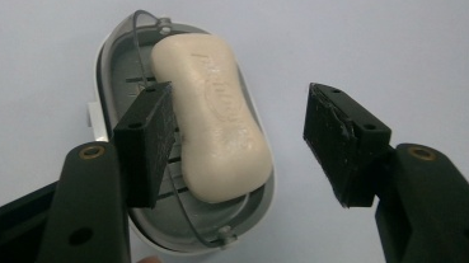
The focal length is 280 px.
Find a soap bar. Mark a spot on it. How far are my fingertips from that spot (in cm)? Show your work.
Where the fingertips would meet: pixel (234, 98), depth ≈ 10.8 cm
Soap bar: pixel (226, 164), depth ≈ 12.4 cm
Ahead = object depth − fingertip depth = 12.4 − 10.8 = 1.6 cm
Right of the fingertips ≈ -0.3 cm
Down from the fingertips ≈ 2.9 cm
Straight-line distance = √(ahead² + right² + down²) = √(1.6² + (-0.3)² + 2.9²) = 3.3 cm
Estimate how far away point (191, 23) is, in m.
0.211
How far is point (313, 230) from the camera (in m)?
0.179
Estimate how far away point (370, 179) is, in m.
0.081
